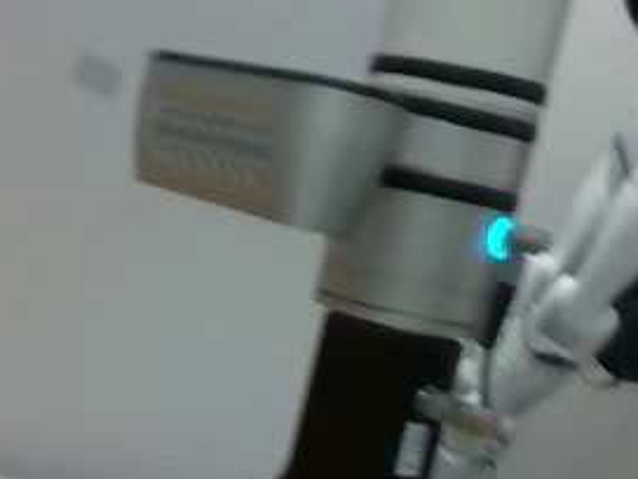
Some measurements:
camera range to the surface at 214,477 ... 0.904 m.
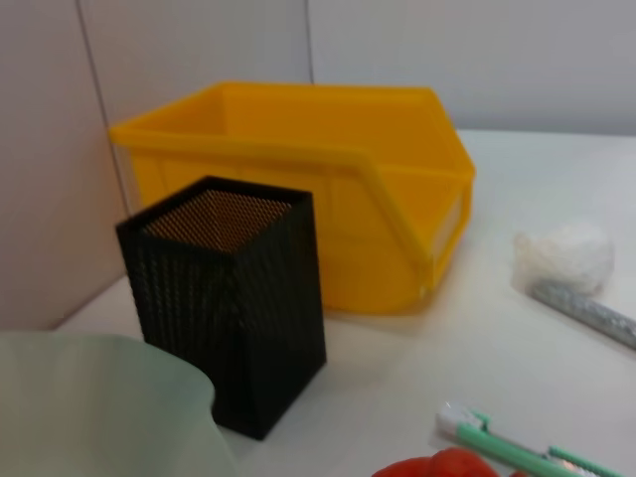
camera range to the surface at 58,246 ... 0.407 m.
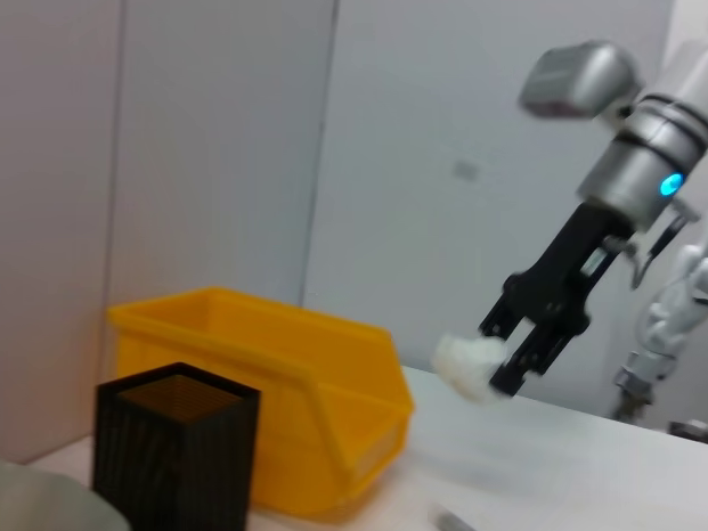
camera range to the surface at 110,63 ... 0.530 m.
